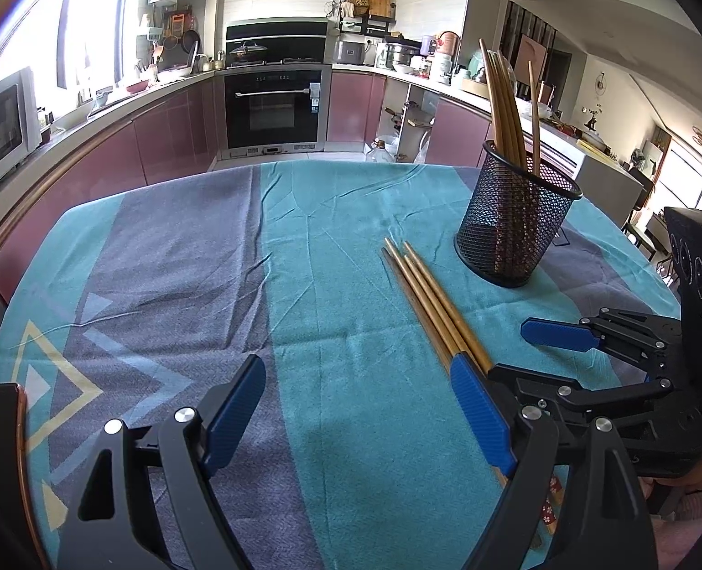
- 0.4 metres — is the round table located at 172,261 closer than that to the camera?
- Yep
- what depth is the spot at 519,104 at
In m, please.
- Approx. 0.783 metres
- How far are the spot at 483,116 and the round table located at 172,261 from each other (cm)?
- Approx. 108.3 centimetres
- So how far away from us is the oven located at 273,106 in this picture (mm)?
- Approx. 1801 millimetres
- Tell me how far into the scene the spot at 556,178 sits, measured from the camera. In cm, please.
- Approx. 18.2 centimetres
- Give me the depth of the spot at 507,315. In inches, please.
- Approx. 7.2 inches
